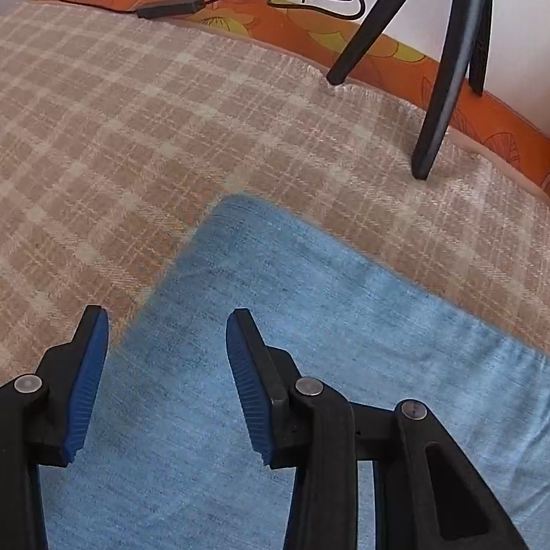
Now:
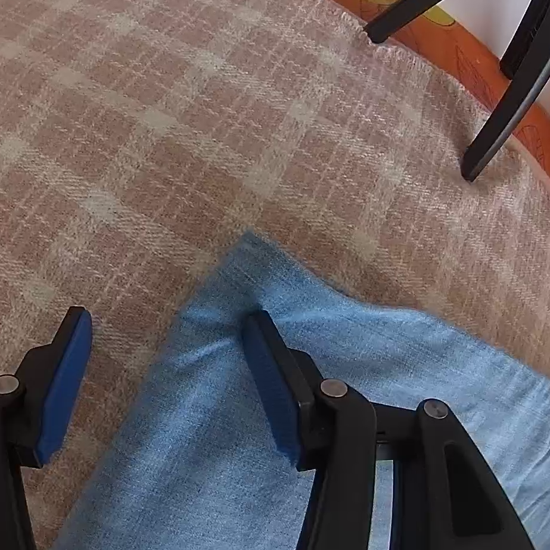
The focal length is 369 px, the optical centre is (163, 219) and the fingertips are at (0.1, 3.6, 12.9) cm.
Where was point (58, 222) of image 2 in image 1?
[102, 211]
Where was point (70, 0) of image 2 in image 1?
[117, 74]
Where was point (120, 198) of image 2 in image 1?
[142, 196]
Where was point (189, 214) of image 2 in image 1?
[185, 205]
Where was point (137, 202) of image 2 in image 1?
[152, 199]
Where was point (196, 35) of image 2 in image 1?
[199, 94]
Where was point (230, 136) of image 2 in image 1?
[215, 157]
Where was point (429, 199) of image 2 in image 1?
[375, 193]
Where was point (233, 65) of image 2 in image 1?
[223, 112]
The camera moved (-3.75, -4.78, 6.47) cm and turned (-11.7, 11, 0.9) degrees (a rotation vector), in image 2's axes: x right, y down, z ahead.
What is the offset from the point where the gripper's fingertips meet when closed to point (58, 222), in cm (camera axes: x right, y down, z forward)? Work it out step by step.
Same point in image 1: (102, 211)
Lens distortion: small
Corrected for the turn = (102, 211) rotated by (11.7, -11, -0.9) degrees = (22, 133)
Parallax in y = 133 − 222 = -89 px
Pixels from centre = 133 − 219 = -86 px
Depth = (focal length × move down − pixels from centre × move ahead) / parallax = (369 × (-4.78) − (-86) × 6.47) / (-89) = (-1763.82 − (-556.42)) / (-89) = -1207.4 / (-89) = 13.6 cm
Right of the camera ≈ -4.0 cm
Down from the camera ≈ 0.1 cm
From the fingertips = (right, down, depth) − fingertips = (-4.0, 0.1, 13.6) − (0.1, 3.6, 12.9) = (-4.1, -3.5, 0.7) cm
Is that point where the fingertips would close? no
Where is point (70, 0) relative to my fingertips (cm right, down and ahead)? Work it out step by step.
Same point in image 1: (117, 74)
Lens distortion: too large to triangulate
Depth ≈ 16.9 cm
Right of the camera ≈ -5.0 cm
Down from the camera ≈ -11.8 cm
From the fingertips = (right, down, depth) − fingertips = (-5.0, -11.8, 16.9) − (0.1, 3.6, 12.9) = (-5.1, -15.4, 4.0) cm
Is that point where the fingertips would close? no
